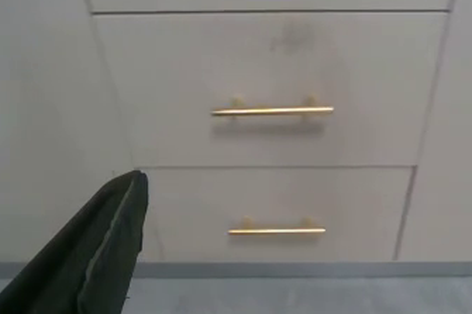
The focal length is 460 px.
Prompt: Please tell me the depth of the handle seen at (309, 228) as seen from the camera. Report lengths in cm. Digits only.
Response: 69.6

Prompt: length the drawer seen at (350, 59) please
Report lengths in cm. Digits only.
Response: 37.7

